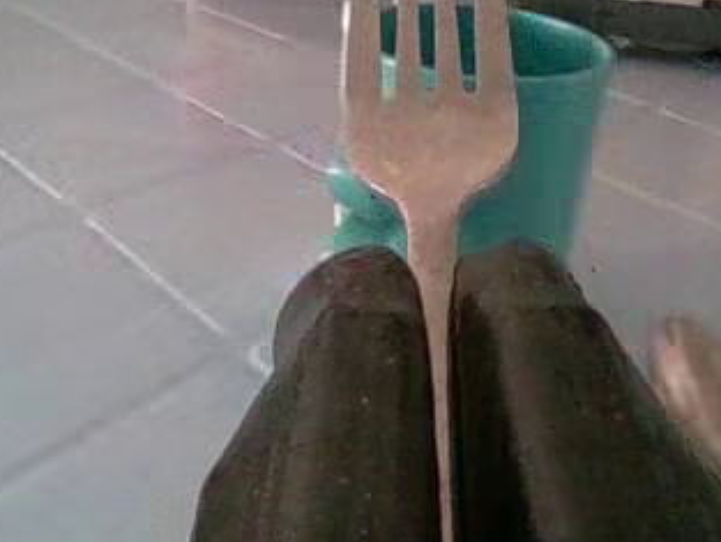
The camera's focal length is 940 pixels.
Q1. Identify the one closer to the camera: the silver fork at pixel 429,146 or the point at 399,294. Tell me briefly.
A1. Closer: the point at 399,294

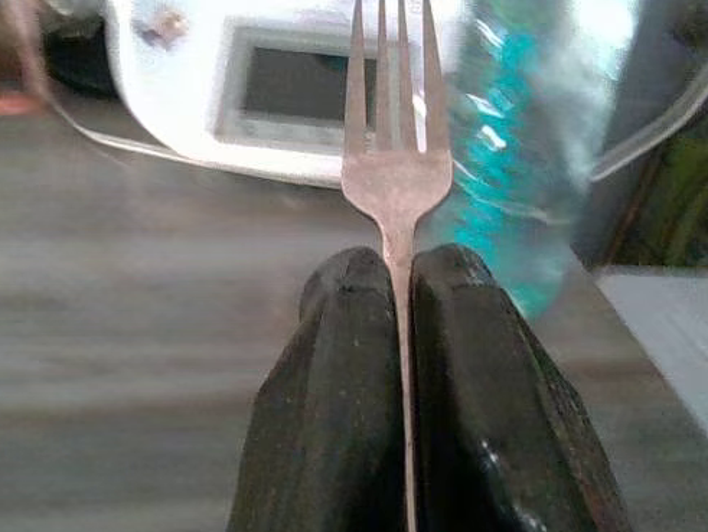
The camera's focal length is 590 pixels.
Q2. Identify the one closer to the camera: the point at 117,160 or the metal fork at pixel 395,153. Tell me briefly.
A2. Closer: the metal fork at pixel 395,153

